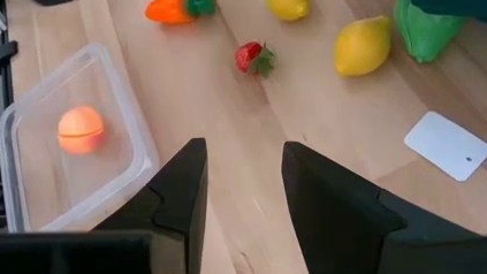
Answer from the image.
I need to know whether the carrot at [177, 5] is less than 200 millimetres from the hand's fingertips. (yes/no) no
